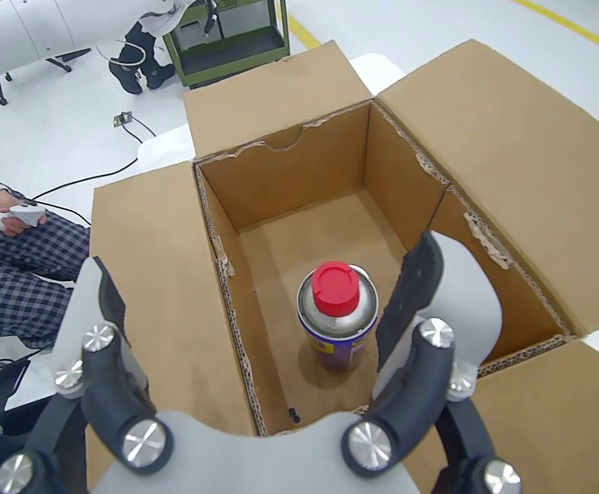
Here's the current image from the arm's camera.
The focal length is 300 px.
Query: From the camera, how far is the spot at (465, 34)?
1) 182.5 cm
2) 92.4 cm
3) 360.4 cm
Result: 1
Query: From the camera, how far is the spot at (102, 75)?
1) 195.4 cm
2) 395.2 cm
Result: 1
Query: From the camera, how far is the spot at (314, 66)?
1) 57.8 cm
2) 39.2 cm
Result: 2
Query: From the camera, how far is the spot at (253, 93)?
1) 38.2 cm
2) 55.5 cm
Result: 1
Query: From the camera, how far is the spot at (396, 351)?
1) 1.8 cm
2) 8.6 cm
3) 3.9 cm
Result: 2
Query: From the camera, how far is the spot at (416, 283)?
1) 9.7 cm
2) 2.2 cm
3) 4.6 cm
4) 1.0 cm
Result: 1
Query: Range to the spot at (325, 144)?
1) 39.8 cm
2) 72.5 cm
3) 21.8 cm
Result: 1
Query: I want to know how far the spot at (416, 283) is from the spot at (253, 93).
1) 37.0 cm
2) 70.7 cm
Result: 1
